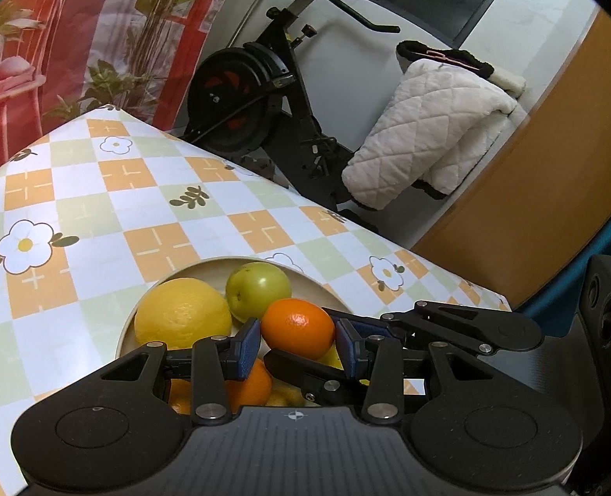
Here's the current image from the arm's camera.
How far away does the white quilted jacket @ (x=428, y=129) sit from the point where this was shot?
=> Depth: 627 mm.
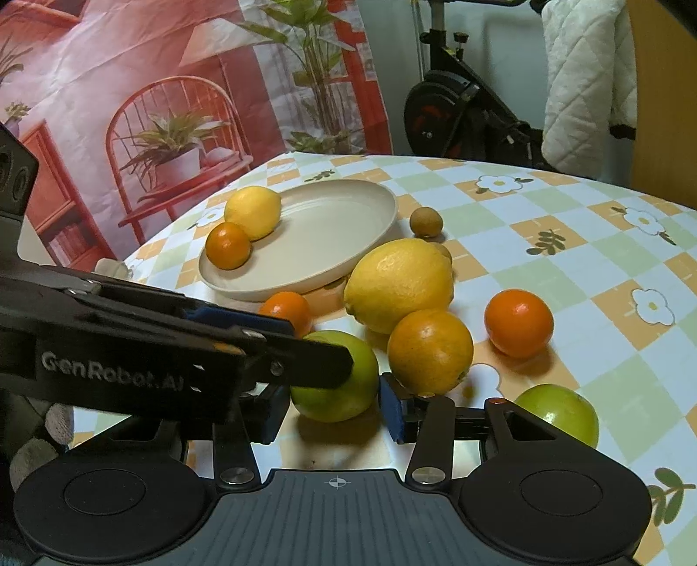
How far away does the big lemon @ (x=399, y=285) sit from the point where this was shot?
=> Depth: 171 mm.
